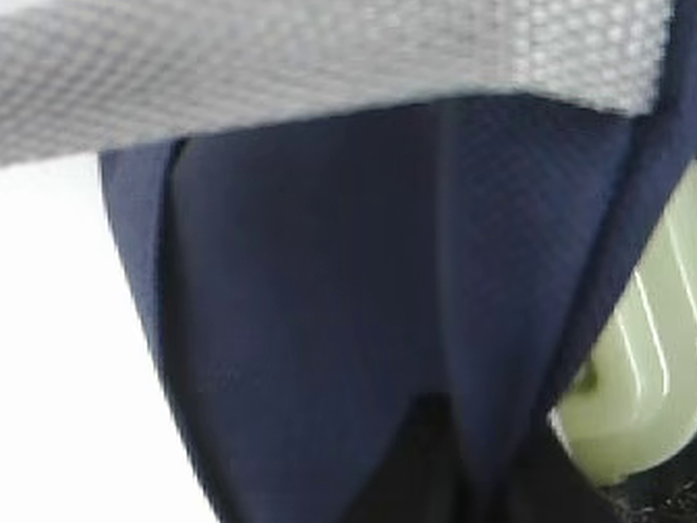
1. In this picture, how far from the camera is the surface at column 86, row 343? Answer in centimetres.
Approximately 28.1 centimetres
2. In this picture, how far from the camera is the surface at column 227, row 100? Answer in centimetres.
Approximately 10.0 centimetres
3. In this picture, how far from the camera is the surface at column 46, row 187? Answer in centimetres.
Approximately 27.5 centimetres
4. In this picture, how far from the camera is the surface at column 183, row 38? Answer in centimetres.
Approximately 9.8 centimetres
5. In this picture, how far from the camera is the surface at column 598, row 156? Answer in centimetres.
Approximately 9.9 centimetres
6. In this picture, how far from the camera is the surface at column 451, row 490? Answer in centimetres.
Approximately 9.5 centimetres
